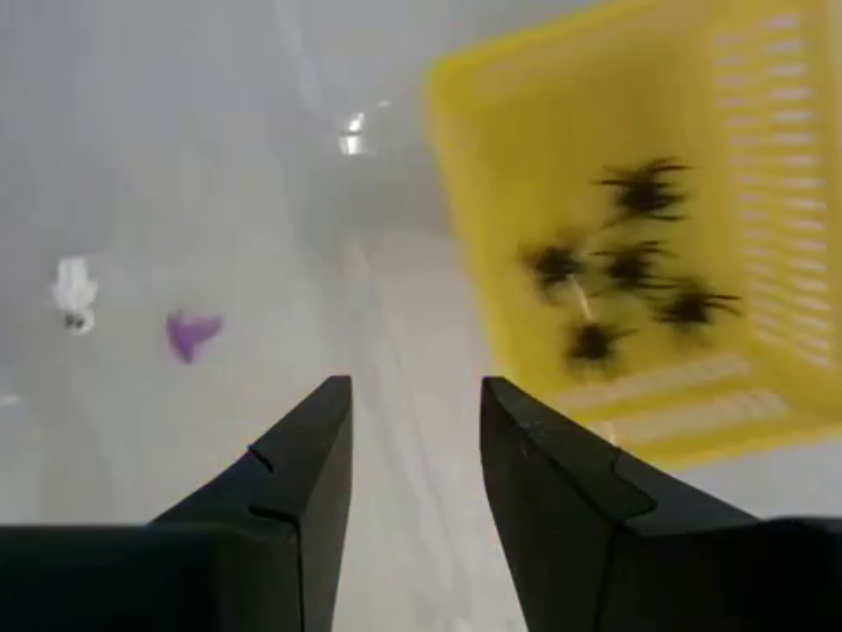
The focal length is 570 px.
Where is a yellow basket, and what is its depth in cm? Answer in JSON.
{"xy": [702, 81], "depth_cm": 20.5}
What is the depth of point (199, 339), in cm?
26.6
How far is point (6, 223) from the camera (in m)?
0.261
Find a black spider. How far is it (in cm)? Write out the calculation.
Position in the image: (644, 195)
Edge pixels: (642, 165), (646, 218)
Size in pixels = √((646 - 642)² + (218 - 165)²) = 53 px
Real size ≈ 2.0 cm
Distance from the camera = focal length × real size / size in pixels = 570 × 2.0 / 53 = 21.5 cm
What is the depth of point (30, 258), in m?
0.264
